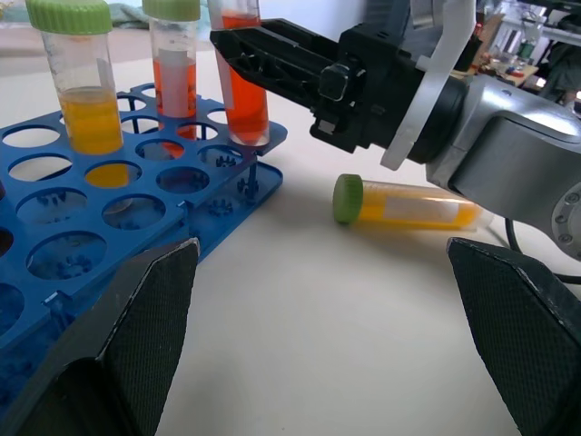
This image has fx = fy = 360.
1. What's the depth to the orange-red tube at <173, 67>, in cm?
23.5
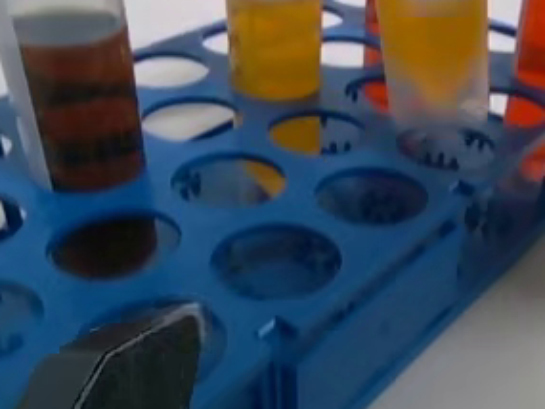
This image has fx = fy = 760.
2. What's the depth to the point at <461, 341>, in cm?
20.3
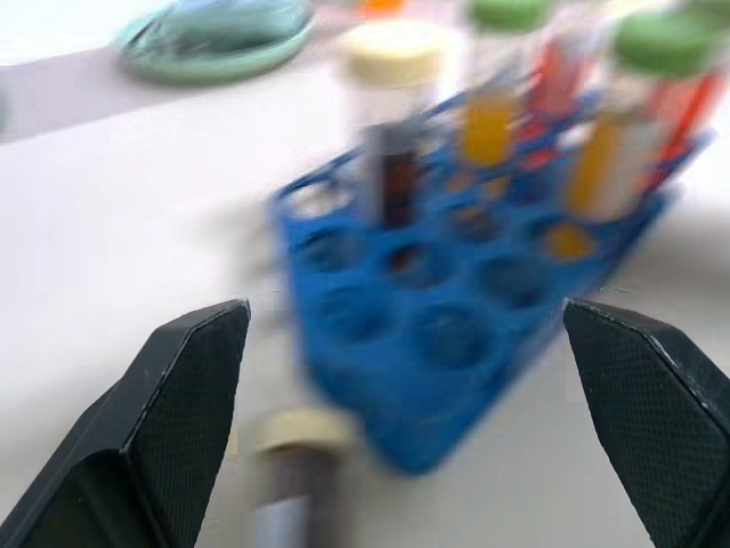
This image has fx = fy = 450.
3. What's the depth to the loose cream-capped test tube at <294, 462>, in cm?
14.6
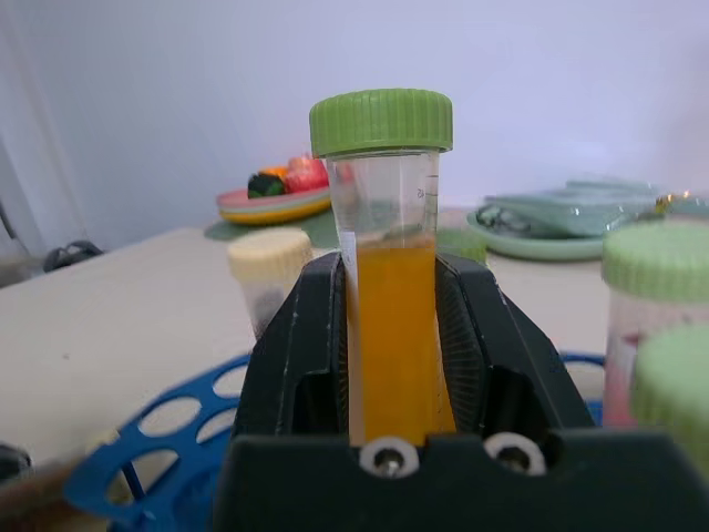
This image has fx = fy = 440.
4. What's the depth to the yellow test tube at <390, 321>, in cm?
9.5
